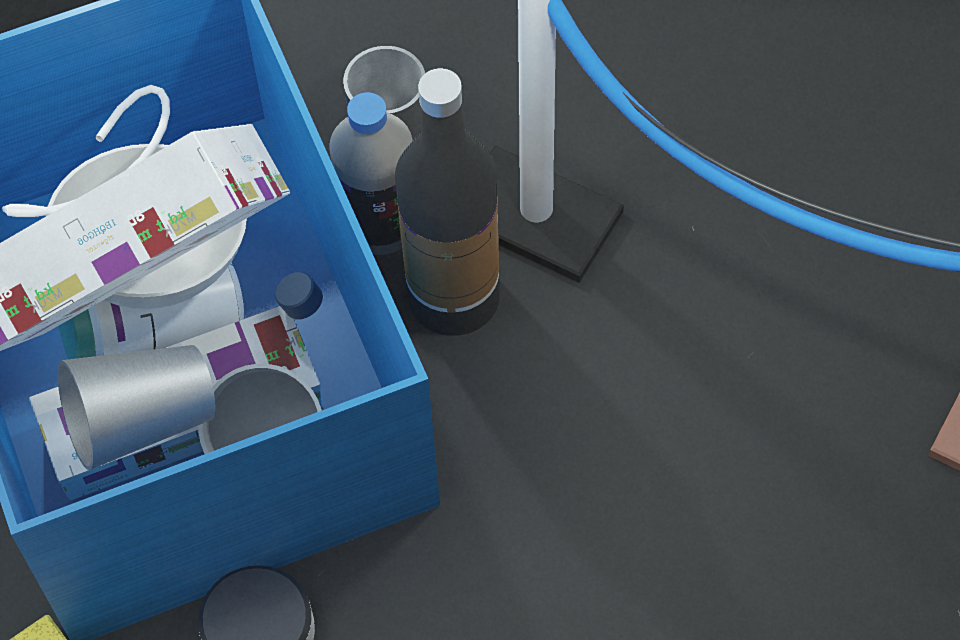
Find out if the spot at (x=356, y=347) is farther than 10 ft from the camera
=> no
Tell me the distance from the viewpoint to the cylinder at (x=298, y=295).
=> 5.4 ft
Can you tell me whether the bottle at (x=371, y=168) or the box at (x=132, y=227) is closer to the camera?
=> the box
How much farther from the viewer is the spot at (x=10, y=440) than the spot at (x=183, y=143)?
=> 1.0 ft
